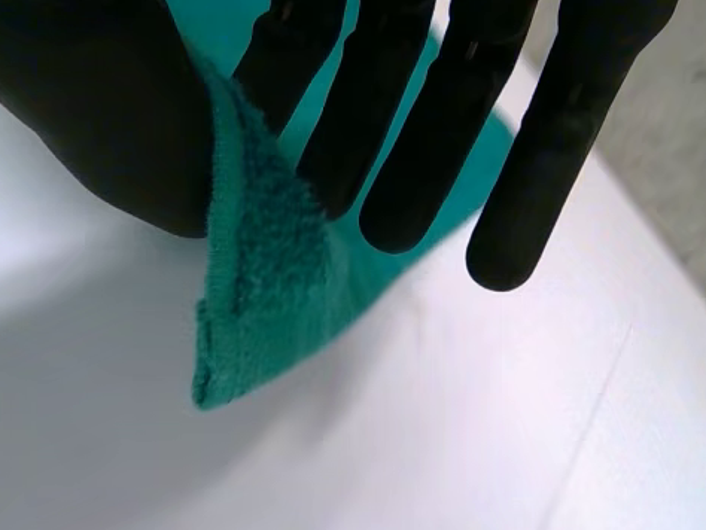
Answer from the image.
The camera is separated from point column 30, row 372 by 16 cm.
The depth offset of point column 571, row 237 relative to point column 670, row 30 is -7 cm.
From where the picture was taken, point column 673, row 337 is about 49 cm away.
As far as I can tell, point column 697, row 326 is 53 cm from the camera.
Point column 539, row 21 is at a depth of 57 cm.
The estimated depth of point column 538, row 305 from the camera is 35 cm.
